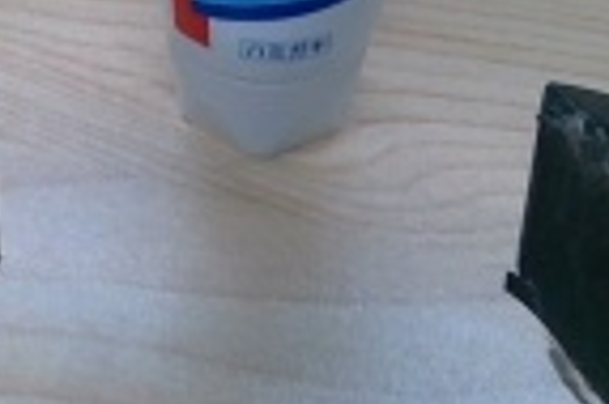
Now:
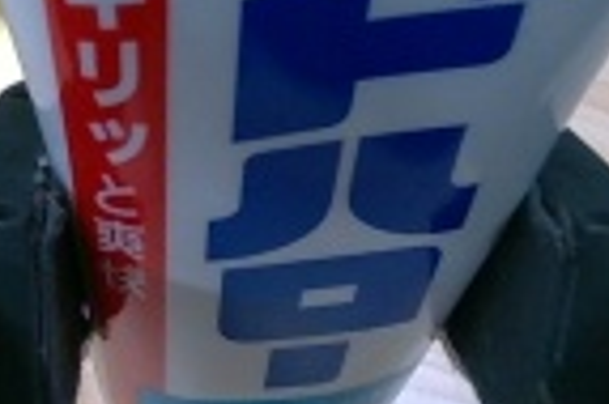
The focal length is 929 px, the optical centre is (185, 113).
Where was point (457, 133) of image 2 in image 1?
on the gripper
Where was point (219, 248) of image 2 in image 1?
on the gripper
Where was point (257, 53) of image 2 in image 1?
on the gripper
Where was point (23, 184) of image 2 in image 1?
on the gripper
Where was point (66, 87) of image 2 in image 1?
on the gripper
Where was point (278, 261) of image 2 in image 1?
on the gripper
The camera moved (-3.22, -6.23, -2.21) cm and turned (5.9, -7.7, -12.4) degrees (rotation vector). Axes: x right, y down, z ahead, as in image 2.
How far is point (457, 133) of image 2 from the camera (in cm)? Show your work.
Match in image 1: it moves with the camera, so can't triangulate
Depth: about 6.1 cm
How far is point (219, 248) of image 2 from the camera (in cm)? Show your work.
Match in image 1: it moves with the camera, so can't triangulate
Depth: about 7.0 cm
